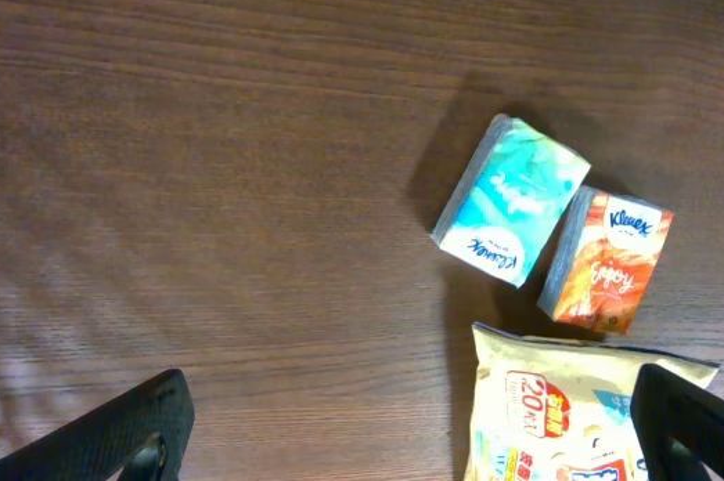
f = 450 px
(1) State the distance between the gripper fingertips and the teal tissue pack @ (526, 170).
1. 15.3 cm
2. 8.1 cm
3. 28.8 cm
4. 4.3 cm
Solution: 1. 15.3 cm
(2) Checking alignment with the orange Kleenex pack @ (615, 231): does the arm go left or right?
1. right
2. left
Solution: 1. right
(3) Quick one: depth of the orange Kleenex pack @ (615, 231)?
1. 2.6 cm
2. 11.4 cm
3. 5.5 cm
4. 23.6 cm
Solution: 4. 23.6 cm
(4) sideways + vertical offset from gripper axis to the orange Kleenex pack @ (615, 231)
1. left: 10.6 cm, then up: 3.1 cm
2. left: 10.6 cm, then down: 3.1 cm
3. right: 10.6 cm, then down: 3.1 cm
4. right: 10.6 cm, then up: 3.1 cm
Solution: 3. right: 10.6 cm, then down: 3.1 cm
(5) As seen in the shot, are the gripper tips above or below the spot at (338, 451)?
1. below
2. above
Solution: 2. above
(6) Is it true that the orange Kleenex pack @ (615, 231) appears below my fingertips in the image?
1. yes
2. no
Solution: 2. no
